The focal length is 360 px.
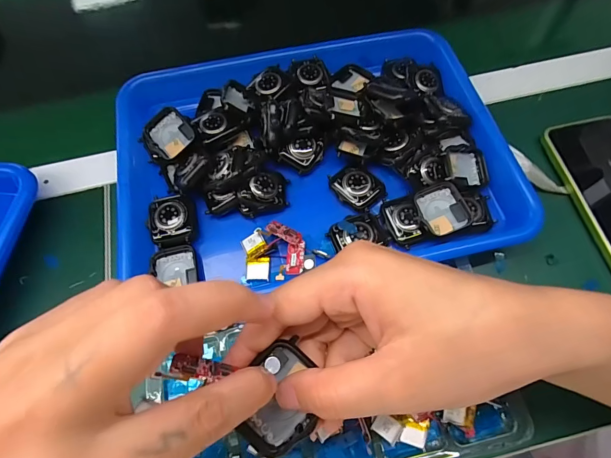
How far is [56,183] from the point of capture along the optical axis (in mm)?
356

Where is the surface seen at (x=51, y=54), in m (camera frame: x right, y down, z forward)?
(-1.155, -0.793, 1.674)

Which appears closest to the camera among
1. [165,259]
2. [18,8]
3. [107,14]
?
[165,259]

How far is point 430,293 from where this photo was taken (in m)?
0.13

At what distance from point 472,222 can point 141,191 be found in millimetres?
275

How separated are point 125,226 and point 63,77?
1.89 meters

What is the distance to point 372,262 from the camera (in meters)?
0.14

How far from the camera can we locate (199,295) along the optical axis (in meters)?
0.11

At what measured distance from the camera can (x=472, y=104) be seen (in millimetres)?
334

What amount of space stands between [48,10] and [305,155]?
6.482 feet

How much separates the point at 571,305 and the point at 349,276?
0.292ft

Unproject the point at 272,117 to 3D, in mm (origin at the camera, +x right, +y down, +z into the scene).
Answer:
(-28, -94, 307)

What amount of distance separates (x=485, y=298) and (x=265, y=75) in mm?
290

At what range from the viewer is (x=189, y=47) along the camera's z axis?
2.02 meters

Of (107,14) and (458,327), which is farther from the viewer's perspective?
(107,14)

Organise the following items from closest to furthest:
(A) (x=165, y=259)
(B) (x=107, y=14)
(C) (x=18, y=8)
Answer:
1. (A) (x=165, y=259)
2. (C) (x=18, y=8)
3. (B) (x=107, y=14)

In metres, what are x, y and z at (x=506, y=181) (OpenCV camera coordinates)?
(0.169, -0.040, 0.304)

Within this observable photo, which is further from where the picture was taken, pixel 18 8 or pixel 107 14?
pixel 107 14

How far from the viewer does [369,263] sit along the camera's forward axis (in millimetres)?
138

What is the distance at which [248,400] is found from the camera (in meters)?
0.13

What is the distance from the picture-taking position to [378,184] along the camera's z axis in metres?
0.31

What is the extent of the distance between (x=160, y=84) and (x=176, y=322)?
31.7cm

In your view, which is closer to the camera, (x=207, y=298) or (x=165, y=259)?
(x=207, y=298)
